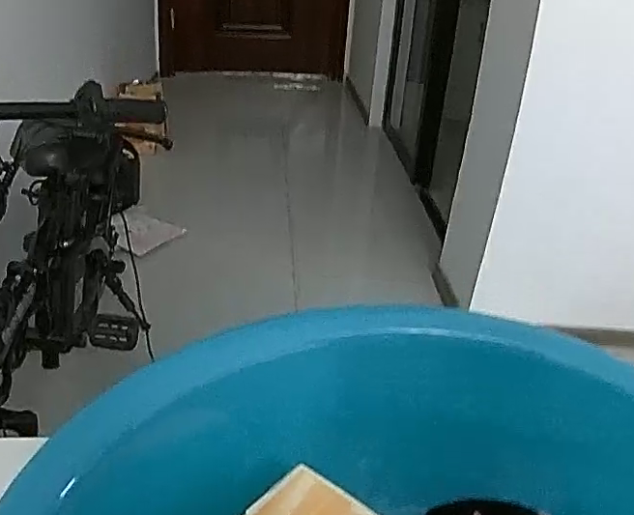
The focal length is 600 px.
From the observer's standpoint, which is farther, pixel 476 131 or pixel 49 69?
pixel 49 69

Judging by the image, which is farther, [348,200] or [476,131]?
[348,200]

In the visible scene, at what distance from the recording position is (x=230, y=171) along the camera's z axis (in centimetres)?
247.0

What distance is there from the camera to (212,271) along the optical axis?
1811 millimetres

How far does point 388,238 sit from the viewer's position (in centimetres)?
209.6

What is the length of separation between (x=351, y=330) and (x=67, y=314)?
3.325 ft

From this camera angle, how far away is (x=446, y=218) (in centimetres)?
217.0

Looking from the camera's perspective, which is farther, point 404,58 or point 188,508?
point 404,58

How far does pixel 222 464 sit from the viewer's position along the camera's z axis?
9.45 inches

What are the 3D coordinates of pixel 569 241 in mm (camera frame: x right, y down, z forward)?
(674, -68, 1498)

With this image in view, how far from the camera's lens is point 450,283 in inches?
68.77

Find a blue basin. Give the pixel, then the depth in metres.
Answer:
(102, 465), 0.194 metres

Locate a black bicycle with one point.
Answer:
(25, 252)

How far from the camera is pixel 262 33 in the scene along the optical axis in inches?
145.92

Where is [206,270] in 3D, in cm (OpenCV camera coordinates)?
(-34.0, 3.5, 181.8)

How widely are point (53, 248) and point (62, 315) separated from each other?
14.7cm

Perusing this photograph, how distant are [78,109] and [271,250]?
1.295m

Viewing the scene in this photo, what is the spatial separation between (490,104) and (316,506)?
1.419m

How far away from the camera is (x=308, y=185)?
241.7 centimetres
